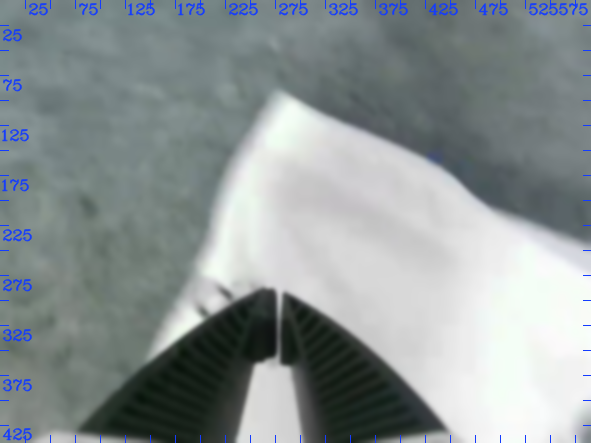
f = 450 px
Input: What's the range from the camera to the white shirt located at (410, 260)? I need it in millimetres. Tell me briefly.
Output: 177mm from the camera.
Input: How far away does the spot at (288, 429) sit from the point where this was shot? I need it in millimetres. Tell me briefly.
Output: 174mm.
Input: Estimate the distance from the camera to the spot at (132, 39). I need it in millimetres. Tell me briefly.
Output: Around 172mm.
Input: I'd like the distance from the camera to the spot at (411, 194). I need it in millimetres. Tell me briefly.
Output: Roughly 176mm from the viewpoint.
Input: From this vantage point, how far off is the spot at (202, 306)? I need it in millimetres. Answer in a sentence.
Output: It's about 180mm away.
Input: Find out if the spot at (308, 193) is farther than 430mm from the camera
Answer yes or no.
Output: no
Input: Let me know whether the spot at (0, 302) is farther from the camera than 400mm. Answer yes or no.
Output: no
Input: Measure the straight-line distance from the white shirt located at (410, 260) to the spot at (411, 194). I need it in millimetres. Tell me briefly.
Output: Around 26mm, point to point.
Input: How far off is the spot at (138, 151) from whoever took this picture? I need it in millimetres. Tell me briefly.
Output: Around 174mm.
